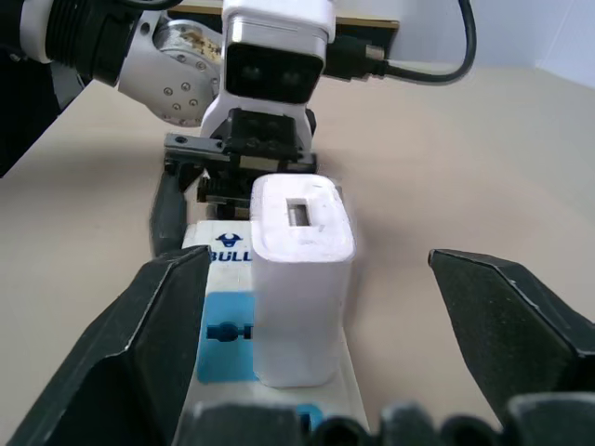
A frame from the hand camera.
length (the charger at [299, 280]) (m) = 0.066
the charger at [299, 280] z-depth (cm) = 9.4
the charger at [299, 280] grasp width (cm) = 2.5
